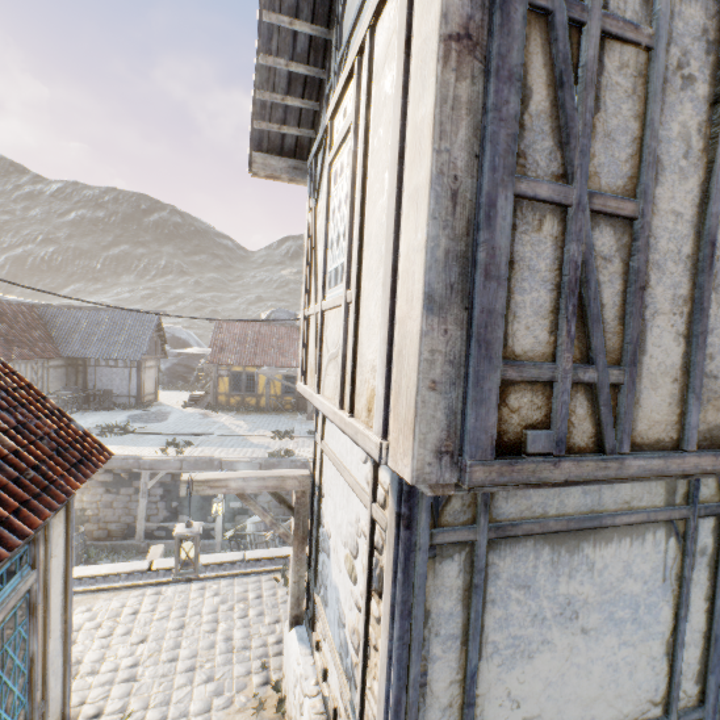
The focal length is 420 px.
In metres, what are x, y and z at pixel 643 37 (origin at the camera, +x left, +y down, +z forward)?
(-1.50, -1.70, 2.19)

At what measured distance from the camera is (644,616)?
326cm

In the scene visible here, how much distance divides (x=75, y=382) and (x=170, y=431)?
10.1 metres

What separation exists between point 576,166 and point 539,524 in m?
2.28

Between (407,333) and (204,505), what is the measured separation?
16.0 meters

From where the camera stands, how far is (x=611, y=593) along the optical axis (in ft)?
10.3

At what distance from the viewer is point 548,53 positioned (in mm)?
2070

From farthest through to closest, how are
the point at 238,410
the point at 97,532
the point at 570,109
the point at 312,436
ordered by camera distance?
1. the point at 238,410
2. the point at 312,436
3. the point at 97,532
4. the point at 570,109

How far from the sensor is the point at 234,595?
7.63m

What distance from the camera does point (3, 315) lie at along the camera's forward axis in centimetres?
2340

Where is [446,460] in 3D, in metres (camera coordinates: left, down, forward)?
(-0.43, 0.50, 2.07)

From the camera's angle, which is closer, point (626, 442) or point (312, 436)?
point (626, 442)

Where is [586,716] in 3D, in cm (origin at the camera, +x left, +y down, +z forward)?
(-176, 277, 314)

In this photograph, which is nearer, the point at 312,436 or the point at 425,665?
the point at 425,665

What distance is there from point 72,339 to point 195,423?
10258 mm

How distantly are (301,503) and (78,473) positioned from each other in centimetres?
249

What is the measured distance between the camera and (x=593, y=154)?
217cm

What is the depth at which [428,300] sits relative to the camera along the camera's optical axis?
200 centimetres

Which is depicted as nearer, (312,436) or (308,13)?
(308,13)

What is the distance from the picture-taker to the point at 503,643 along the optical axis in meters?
2.89

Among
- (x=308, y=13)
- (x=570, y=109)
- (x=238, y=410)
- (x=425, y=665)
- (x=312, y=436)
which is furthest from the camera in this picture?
(x=238, y=410)

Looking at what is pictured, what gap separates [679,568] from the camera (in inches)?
131

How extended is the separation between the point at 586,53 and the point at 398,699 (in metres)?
3.88
